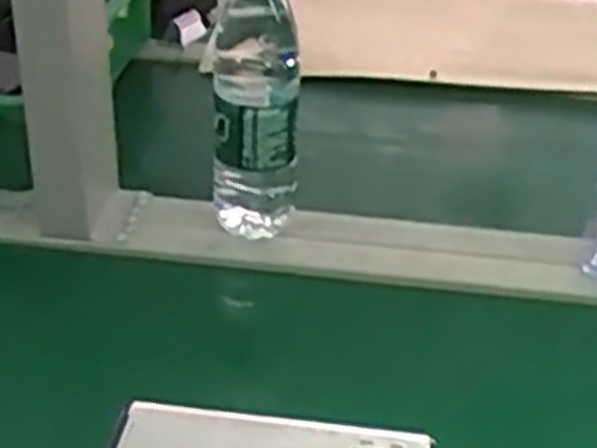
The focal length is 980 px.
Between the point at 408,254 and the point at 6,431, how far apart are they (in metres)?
0.469

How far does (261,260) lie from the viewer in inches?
30.44

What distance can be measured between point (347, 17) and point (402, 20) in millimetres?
94

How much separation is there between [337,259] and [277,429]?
15.43 inches

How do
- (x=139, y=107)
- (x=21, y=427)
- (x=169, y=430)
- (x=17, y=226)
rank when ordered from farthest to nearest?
(x=139, y=107) → (x=21, y=427) → (x=17, y=226) → (x=169, y=430)

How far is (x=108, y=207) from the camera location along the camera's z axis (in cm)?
83.1

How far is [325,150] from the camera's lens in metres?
0.978

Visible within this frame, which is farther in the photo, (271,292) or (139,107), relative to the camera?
(139,107)

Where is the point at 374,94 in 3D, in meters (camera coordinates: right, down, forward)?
(0.083, -0.141, 1.065)

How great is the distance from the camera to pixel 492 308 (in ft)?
2.570

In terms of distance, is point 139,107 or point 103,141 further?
point 139,107

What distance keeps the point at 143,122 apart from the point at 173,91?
2.14 inches

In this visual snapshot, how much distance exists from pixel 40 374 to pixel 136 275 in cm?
17.2

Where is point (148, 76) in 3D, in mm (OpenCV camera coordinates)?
(-177, -174, 1151)

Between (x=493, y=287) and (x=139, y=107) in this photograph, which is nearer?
(x=493, y=287)

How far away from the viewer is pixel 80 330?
897 mm

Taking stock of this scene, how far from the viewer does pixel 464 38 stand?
140.5cm

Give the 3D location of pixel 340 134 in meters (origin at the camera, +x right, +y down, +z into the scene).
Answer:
(0.043, -0.093, 1.005)

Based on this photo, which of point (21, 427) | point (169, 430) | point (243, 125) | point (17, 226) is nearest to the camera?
point (169, 430)

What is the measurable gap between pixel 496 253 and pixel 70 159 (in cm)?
35.7

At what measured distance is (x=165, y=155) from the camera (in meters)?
1.237

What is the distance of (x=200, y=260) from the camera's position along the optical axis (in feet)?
2.535

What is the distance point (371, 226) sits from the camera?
79.4 centimetres
